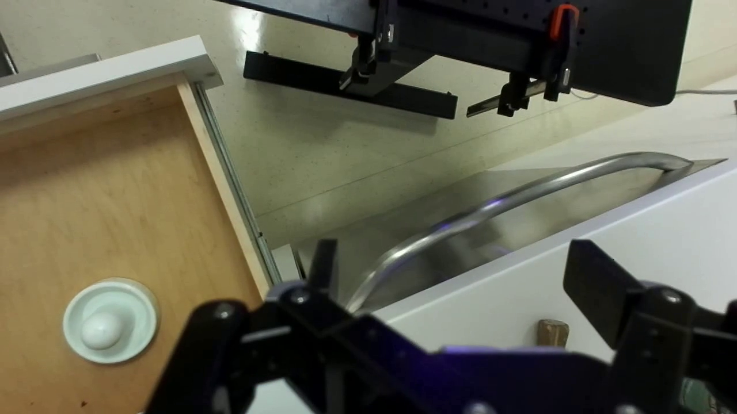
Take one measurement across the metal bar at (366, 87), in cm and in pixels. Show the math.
True span ~ 59.0 cm
Edge pixels: (245, 63), (455, 106)
Span in the image = sqrt((455 - 245)**2 + (106 - 63)**2) = 214 px
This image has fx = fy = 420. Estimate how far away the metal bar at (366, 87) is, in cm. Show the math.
Depth = focal length * true span / span in the image = 420 * 59.0 / 214 = 115.8 cm
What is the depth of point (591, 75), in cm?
50.9
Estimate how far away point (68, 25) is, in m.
0.991
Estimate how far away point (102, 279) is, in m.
0.520
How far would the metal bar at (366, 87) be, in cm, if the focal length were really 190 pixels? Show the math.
Depth = focal length * true span / span in the image = 190 * 59.0 / 214 = 52.4 cm
